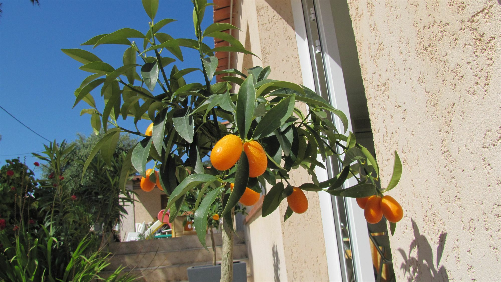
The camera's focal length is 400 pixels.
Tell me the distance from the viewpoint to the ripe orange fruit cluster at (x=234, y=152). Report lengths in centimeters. 39.9 centimeters
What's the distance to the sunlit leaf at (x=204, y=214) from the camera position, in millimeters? 435 millimeters
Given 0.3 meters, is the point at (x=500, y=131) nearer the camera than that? No
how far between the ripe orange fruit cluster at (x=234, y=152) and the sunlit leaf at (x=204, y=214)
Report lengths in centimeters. 8.5 centimeters
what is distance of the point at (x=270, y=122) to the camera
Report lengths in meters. 0.417 meters
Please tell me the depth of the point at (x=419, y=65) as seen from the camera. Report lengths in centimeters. 55.7 centimeters
